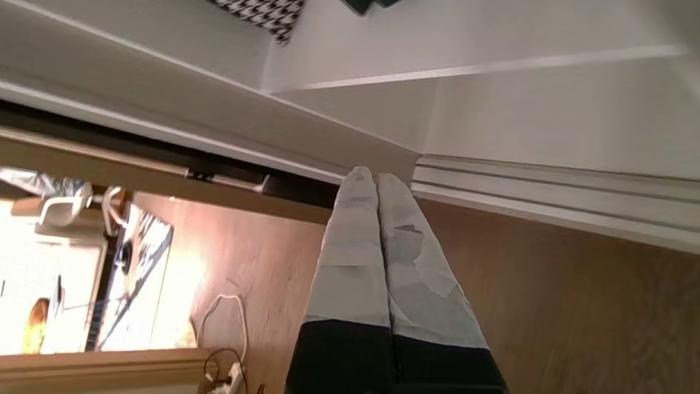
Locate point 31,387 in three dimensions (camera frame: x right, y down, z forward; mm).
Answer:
(-1091, 653, 1353)

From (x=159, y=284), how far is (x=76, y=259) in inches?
48.55

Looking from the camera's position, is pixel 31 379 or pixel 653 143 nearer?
pixel 653 143

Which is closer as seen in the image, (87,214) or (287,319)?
(287,319)

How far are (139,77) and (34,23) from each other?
14.5 centimetres

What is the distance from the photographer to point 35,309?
3.204 metres

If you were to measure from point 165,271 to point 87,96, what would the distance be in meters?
2.206

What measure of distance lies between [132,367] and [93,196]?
2.158 metres

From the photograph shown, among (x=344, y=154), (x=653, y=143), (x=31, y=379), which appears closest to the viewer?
(x=653, y=143)

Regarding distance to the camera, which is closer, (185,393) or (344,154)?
(344,154)

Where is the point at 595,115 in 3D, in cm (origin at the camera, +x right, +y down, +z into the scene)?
(43.3, -14.4, 74.7)

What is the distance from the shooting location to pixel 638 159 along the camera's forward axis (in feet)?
2.248

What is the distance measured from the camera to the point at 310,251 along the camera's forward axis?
1.434m

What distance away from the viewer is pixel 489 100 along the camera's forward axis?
91.9cm

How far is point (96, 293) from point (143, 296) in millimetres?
808

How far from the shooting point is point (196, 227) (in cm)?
229.1

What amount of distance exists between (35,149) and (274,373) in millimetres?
1115

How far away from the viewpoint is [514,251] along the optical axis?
88.7 cm

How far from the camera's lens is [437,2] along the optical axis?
437mm

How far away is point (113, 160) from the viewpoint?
76.2 cm

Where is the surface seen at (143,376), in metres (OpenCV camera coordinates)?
(-0.806, 0.700, 1.565)

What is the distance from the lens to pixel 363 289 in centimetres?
8.3

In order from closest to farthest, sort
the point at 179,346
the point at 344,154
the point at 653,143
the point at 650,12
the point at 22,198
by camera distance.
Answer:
the point at 650,12 → the point at 653,143 → the point at 344,154 → the point at 179,346 → the point at 22,198
